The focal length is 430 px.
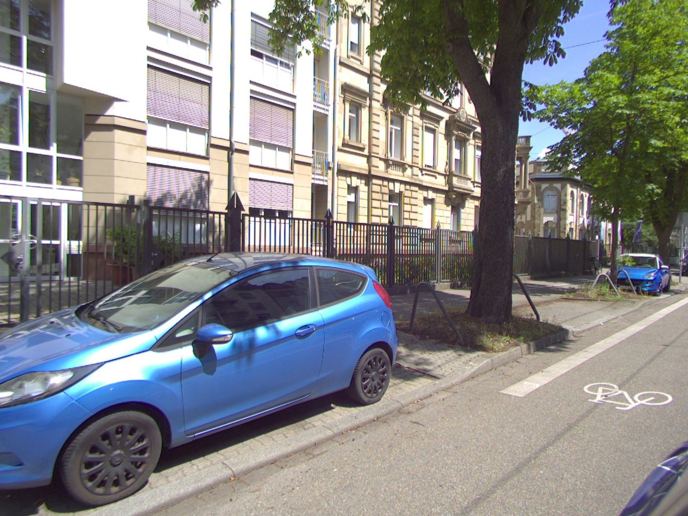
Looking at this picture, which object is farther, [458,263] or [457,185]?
[457,185]

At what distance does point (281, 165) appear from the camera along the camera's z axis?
673 inches

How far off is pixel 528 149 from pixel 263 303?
3257 centimetres

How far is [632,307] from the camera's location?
12.0m

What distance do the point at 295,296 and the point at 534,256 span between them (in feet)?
61.2

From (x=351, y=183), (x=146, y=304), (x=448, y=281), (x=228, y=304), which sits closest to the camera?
(x=146, y=304)

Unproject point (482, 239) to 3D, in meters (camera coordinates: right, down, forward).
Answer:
(2.47, -0.32, 7.82)

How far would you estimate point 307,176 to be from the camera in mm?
17814

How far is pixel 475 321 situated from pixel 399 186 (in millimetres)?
15262

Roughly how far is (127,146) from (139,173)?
81 cm

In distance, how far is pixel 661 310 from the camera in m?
11.6

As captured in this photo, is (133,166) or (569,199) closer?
(133,166)

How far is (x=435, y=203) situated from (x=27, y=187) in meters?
19.4

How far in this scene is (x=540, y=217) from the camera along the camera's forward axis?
41402 millimetres

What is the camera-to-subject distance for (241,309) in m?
4.63

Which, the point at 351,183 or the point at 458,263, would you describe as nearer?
the point at 458,263

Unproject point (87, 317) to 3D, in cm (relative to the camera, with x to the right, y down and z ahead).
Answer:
(-207, 46, 339)

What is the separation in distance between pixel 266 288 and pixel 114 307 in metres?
1.64

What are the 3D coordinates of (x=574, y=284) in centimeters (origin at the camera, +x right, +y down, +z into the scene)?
(917, 103, 1762)

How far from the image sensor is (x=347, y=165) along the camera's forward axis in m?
19.3

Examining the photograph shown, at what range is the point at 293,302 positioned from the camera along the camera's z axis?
12.8ft

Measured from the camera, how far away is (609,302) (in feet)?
42.8

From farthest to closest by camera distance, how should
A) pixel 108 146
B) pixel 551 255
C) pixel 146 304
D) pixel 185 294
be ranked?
1. pixel 551 255
2. pixel 108 146
3. pixel 146 304
4. pixel 185 294
